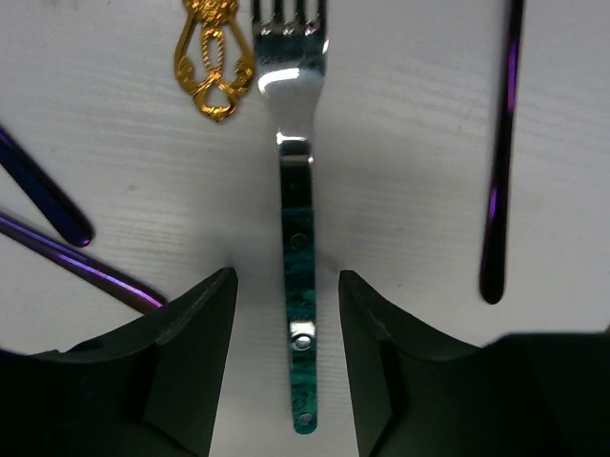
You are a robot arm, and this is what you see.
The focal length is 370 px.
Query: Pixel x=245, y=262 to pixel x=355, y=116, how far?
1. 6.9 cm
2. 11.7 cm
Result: 1
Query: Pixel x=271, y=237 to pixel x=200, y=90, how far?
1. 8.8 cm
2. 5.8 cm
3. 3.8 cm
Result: 2
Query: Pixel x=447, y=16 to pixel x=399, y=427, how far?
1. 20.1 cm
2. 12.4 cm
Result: 2
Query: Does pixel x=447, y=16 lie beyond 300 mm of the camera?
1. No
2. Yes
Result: 1
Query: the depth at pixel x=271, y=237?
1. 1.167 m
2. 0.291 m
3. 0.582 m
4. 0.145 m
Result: 4
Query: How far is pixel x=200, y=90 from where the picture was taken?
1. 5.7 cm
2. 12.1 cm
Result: 2
